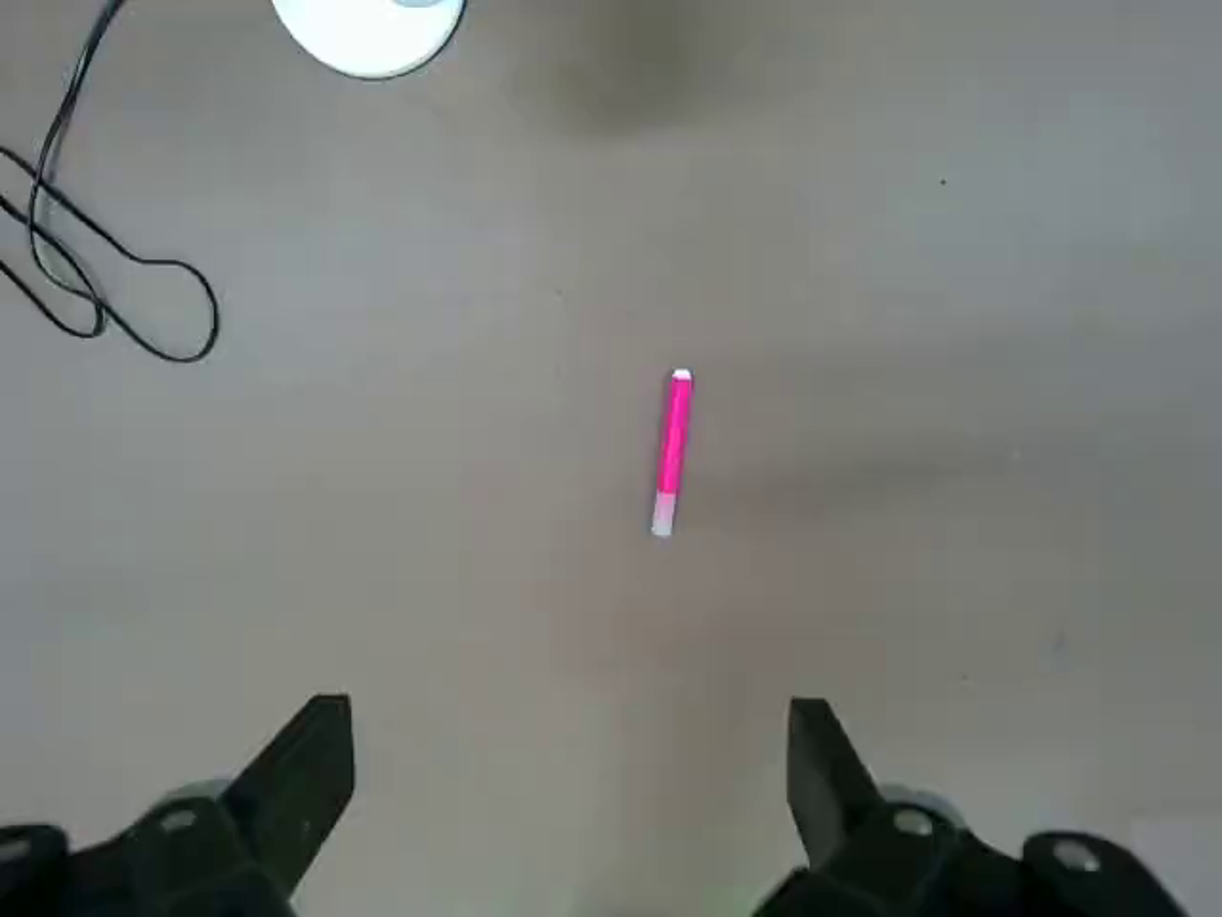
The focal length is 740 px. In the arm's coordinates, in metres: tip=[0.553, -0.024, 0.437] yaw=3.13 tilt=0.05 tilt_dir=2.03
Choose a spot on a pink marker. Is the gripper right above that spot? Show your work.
Pink marker: at (680, 381)
Going straight down, the gripper lands at: (599, 438)
Offset right in the image ≈ 0.062 m
Offset up in the image ≈ 0.045 m
Image right, in the arm's axes = (cos(yaw), sin(yaw)) = (cos(3.13), sin(3.13)) = (-1.000, 0.012)
Image up, in the arm's axes = (-sin(yaw), cos(yaw)) = (-0.012, -1.000)
Move = offset right · image right + offset up · image up = 0.062 · (-1.000, 0.012) + 0.045 · (-0.012, -1.000) = (-0.063, -0.044) m
New position = tip + move = (0.553, -0.024) + (-0.063, -0.044) = (0.490, -0.068) m
Length of the move = √((-0.063)² + (-0.044)²) = 0.077 m
Lined up (within 0.02 m)? 0.077 ≥ 0.02, so no
